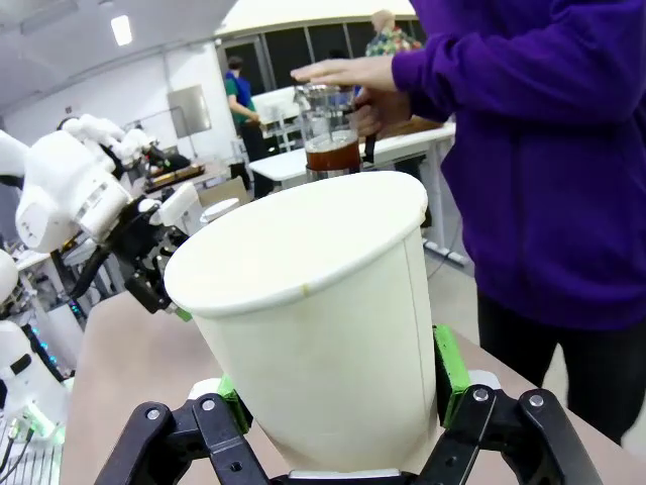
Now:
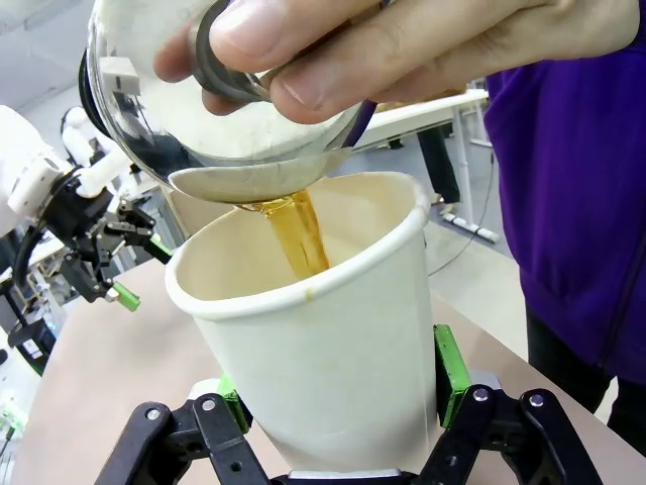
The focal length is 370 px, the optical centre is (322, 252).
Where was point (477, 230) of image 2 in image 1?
[448, 254]
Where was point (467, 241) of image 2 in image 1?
[439, 264]
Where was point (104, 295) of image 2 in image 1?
[165, 307]
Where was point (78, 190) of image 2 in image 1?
[152, 219]
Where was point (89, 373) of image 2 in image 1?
[128, 374]
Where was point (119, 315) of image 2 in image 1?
[146, 324]
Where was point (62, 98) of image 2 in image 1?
[48, 102]
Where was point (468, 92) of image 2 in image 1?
[445, 126]
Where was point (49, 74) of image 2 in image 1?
[37, 77]
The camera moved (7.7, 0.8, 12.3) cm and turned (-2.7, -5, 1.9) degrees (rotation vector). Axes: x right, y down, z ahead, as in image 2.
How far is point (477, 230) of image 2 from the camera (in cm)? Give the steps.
Match in image 1: (448, 254)
Lens distortion: too large to triangulate
Depth by eye ≈ 217.5 cm
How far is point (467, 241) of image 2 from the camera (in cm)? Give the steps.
Match in image 1: (439, 264)
Lens distortion: too large to triangulate
Depth by eye ≈ 216.3 cm
